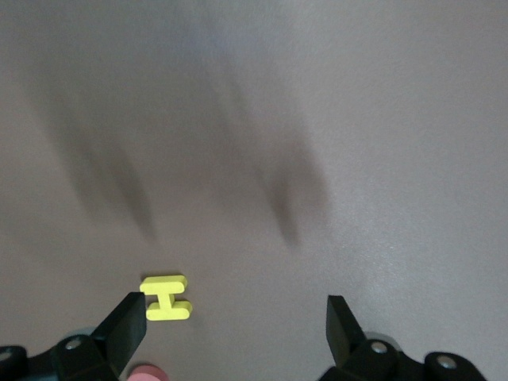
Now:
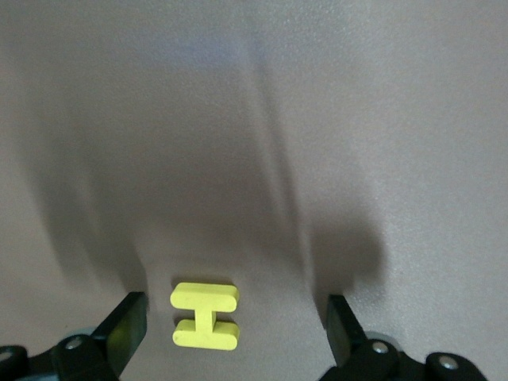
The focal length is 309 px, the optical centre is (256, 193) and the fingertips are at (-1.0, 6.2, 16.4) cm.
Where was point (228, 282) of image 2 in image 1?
[178, 273]
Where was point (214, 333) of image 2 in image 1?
[173, 309]
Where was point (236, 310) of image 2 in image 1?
[186, 291]
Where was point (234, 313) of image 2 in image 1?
[185, 294]
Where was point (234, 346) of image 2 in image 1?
[188, 316]
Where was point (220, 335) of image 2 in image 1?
[177, 309]
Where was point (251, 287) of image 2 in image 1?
[194, 275]
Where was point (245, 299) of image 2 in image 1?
[192, 283]
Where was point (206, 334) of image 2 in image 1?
[167, 310]
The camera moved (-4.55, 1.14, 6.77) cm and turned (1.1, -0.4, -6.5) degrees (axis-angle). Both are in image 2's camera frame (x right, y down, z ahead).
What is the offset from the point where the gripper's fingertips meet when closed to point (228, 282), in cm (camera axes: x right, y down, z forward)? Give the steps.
Same point in image 1: (178, 273)
Lens distortion: small
Corrected for the turn = (178, 273) rotated by (-1.1, 0.4, 6.5) degrees = (171, 270)
Disparity in x = 171 - 228 = -57 px
Pixels from centre = 171 - 256 = -85 px
Depth = (focal length × move right - pixels from centre × move ahead) / disparity = (309 × (-4.55) - (-85) × 6.77) / (-57) = (-1405.95 - (-575.45)) / (-57) = -830.5 / (-57) = 14.6 cm
Right of the camera = (x - centre x) × depth / focal length = (228 - 256) × 14.6 / 309 = -1.3 cm
Down from the camera = (y - centre y) × depth / focal length = (282 - 193) × 14.6 / 309 = 4.2 cm
From the fingertips = (right, down, depth) - fingertips = (-1.3, 4.2, 14.6) - (-1.0, 6.2, 16.4) = (-0.3, -2.0, -1.8) cm
Between the fingers? no
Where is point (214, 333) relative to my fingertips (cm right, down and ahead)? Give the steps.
Same point in image 1: (173, 309)
Lens distortion: small
Corrected for the turn = (173, 309) rotated by (-1.1, 0.4, 6.5) degrees = (162, 305)
Disparity in x = 162 - 214 = -52 px
Pixels from centre = 162 - 256 = -94 px
Depth = (focal length × move right - pixels from centre × move ahead) / disparity = (309 × (-4.55) - (-94) × 6.77) / (-52) = (-1405.95 - (-636.38)) / (-52) = -769.57 / (-52) = 14.8 cm
Right of the camera = (x - centre x) × depth / focal length = (214 - 256) × 14.8 / 309 = -2.0 cm
Down from the camera = (y - centre y) × depth / focal length = (333 - 193) × 14.8 / 309 = 6.7 cm
From the fingertips = (right, down, depth) - fingertips = (-2.0, 6.7, 14.8) - (-1.0, 6.2, 16.4) = (-1.0, 0.5, -1.6) cm
Between the fingers? yes
